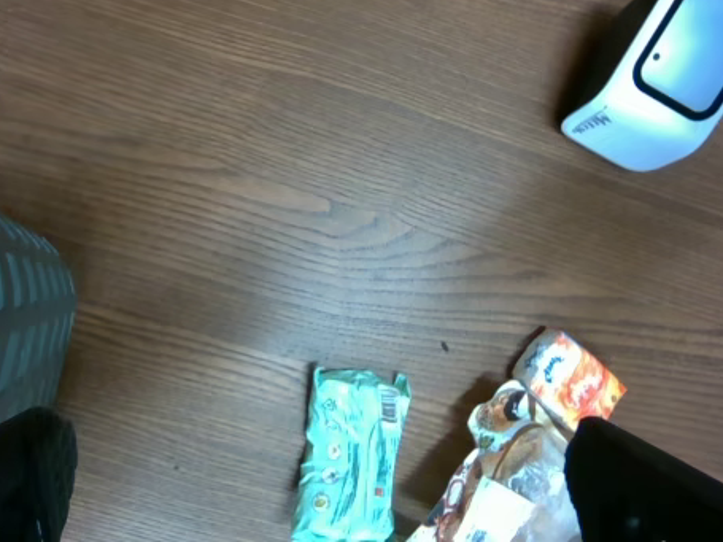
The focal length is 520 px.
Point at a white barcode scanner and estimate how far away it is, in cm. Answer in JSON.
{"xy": [692, 34], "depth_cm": 35.8}
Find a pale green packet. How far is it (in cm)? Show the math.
Position in the image: (356, 404)
Endpoints: (305, 452), (395, 463)
Size in the image = √((395 − 305)² + (463 − 452)²) = 91 px
True size ≈ 6.4 cm
Depth = focal length × true size ÷ size in the image = 520 × 6.4 ÷ 91 = 36.6 cm
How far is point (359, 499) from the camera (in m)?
0.355
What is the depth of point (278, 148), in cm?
39.2
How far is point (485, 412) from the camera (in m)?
0.387
